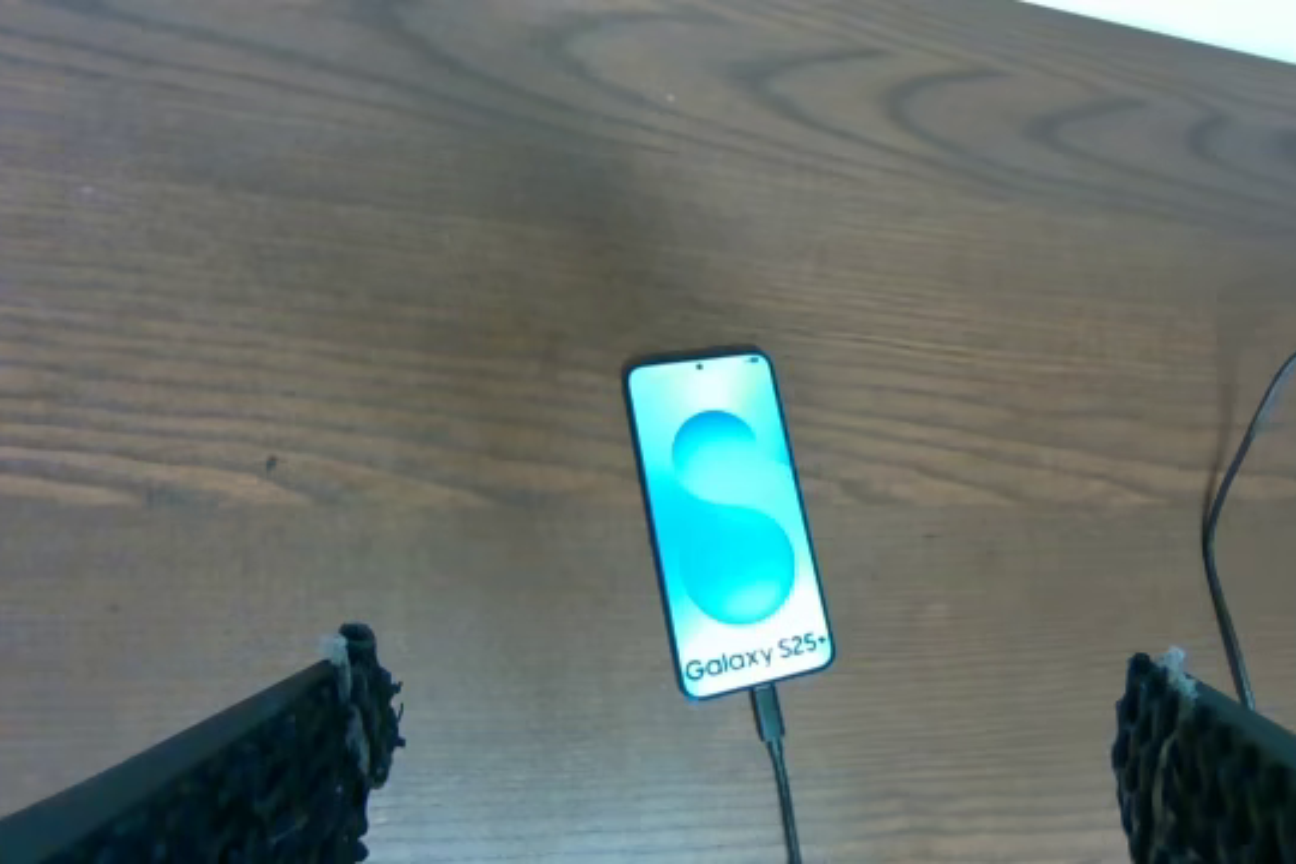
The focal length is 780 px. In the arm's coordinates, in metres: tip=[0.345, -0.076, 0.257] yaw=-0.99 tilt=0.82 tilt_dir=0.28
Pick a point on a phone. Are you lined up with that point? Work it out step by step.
Phone: at (747, 622)
Spot straight below the gripper: (571, 690)
Gap right in the picture: about 0.075 m
Gap up in the picture: about 0.031 m
Picture right, in the arm's axes = (cos(yaw), sin(yaw)) = (cos(-0.99), sin(-0.99)) = (0.549, -0.836)
Picture up, in the arm's axes = (-sin(yaw), cos(yaw)) = (0.836, 0.549)
Move = gap right * picture right + gap up * picture up = 0.075 * (0.549, -0.836) + 0.031 * (0.836, 0.549) = (0.067, -0.046) m
Target = tip + move = (0.345, -0.076) + (0.067, -0.046) = (0.412, -0.122) m
Length of the move = sqrt(0.067^2 + (-0.046)^2) = 0.081 m
Lined up (within 0.02 m)? 0.081 >= 0.02, so no
